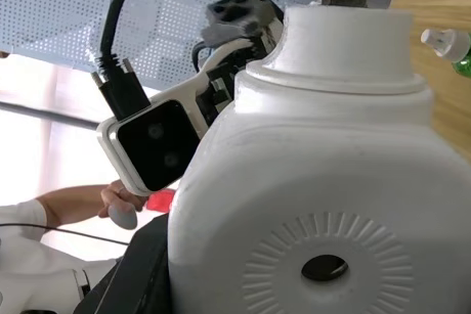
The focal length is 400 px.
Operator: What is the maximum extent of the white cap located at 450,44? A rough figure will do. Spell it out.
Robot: four centimetres
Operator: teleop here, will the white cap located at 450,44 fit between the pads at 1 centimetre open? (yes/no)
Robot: no
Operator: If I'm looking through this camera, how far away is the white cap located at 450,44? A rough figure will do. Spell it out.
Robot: thirty-eight centimetres
